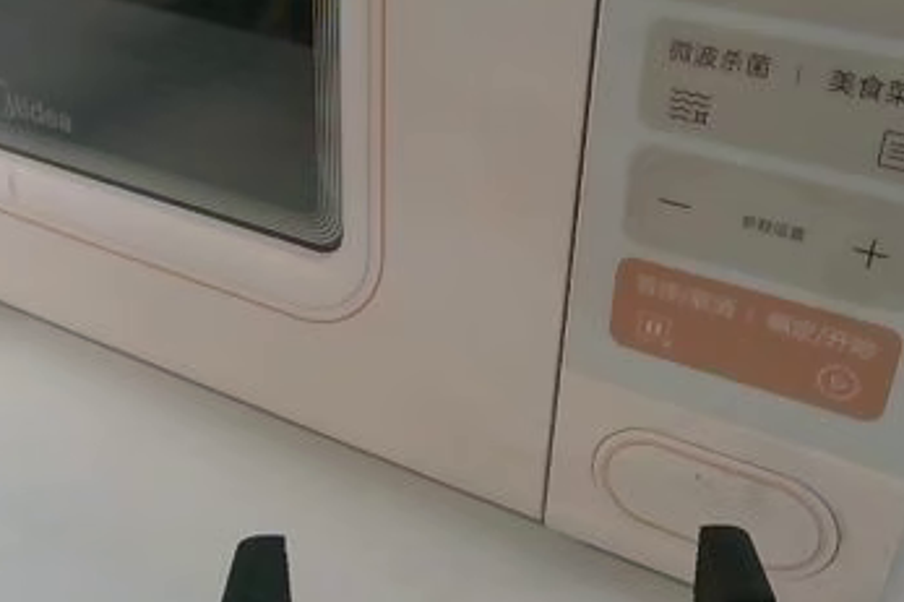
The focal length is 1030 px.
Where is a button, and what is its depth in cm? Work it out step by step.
Location: (681, 488)
Endpoints: (595, 457), (837, 545)
Size in the image = √((837 - 595)² + (545 - 457)²) = 258 px
True size ≈ 5.8 cm
Depth = focal length × true size / size in the image = 1030 × 5.8 / 258 = 23.2 cm
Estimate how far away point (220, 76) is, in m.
0.268
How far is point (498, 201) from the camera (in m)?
0.234
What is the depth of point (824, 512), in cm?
22.7
